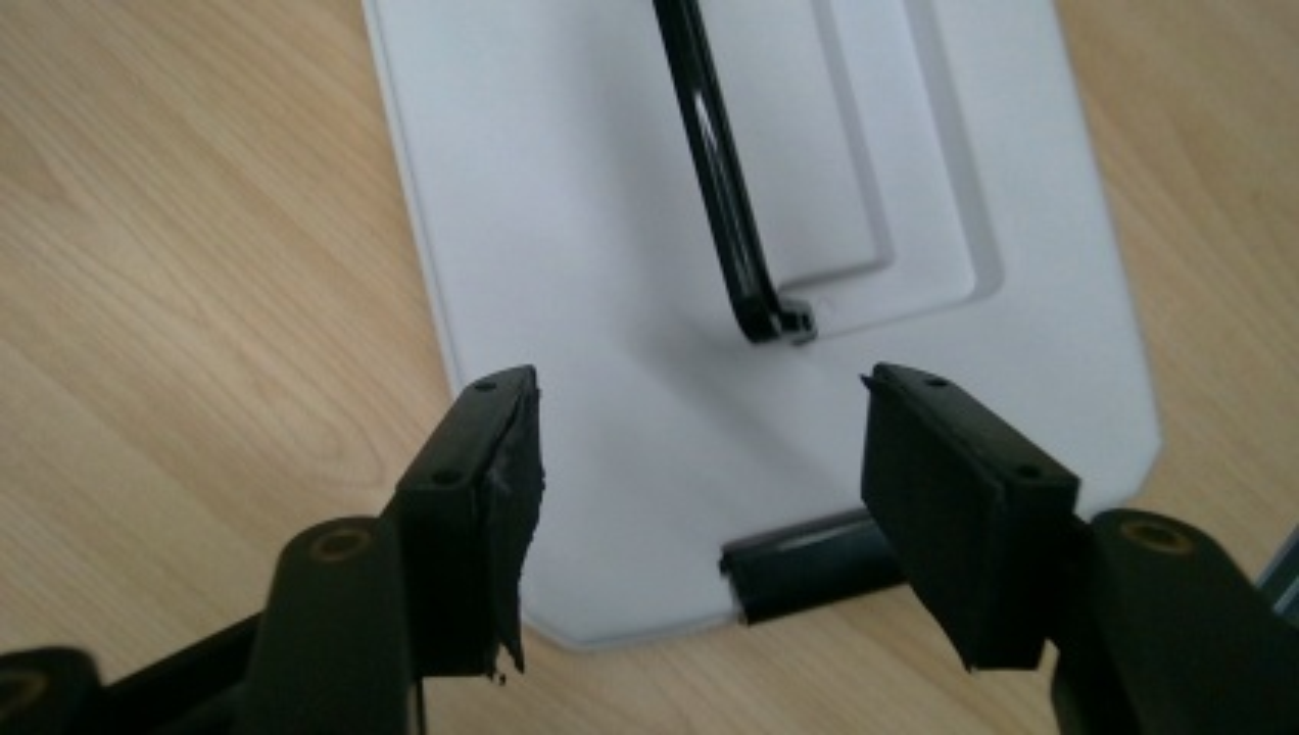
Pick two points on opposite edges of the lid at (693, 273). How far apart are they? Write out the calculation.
Real size ≈ 20.1 cm
Edges: (439, 337), (1096, 173)
Apparent size = sqrt((1096 - 439)^2 + (337 - 173)^2) = 677 px
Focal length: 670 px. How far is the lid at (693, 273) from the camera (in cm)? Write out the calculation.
Distance from the camera = focal length * real size / apparent size = 670 * 20.1 / 677 = 19.9 cm
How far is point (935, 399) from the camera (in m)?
0.086
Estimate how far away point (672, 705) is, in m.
0.196
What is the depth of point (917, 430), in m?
0.085
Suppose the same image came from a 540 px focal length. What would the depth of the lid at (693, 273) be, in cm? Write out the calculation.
Distance from the camera = focal length * real size / apparent size = 540 * 20.1 / 677 = 16.0 cm
